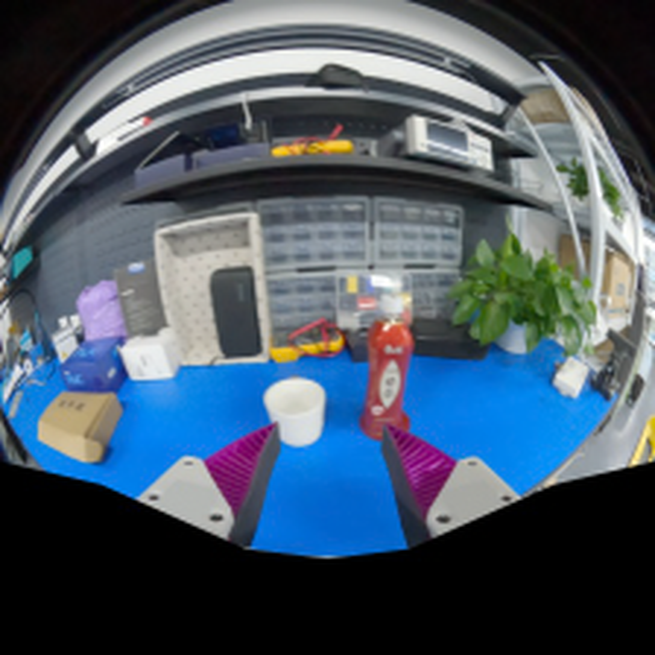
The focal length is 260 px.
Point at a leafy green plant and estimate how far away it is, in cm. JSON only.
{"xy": [504, 285], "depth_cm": 50.0}
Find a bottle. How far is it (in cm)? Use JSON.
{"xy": [390, 340], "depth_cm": 31.4}
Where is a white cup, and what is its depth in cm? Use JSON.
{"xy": [296, 404], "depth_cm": 41.0}
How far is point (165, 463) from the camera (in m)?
0.307
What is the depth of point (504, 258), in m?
0.508
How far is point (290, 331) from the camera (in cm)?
66.8
